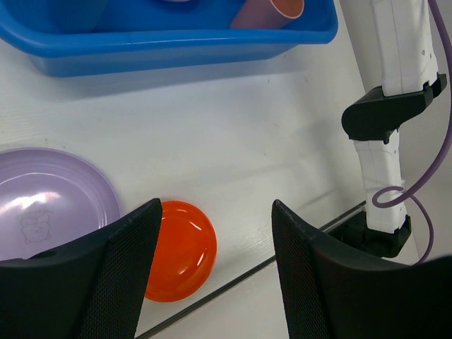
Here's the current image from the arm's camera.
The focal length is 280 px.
How far must the end effector move forward until its tips are level with the orange plate at (180, 248)?

About 10.2 cm.

Does the orange plate at (180, 248) lie left or right of the jaws?

Left.

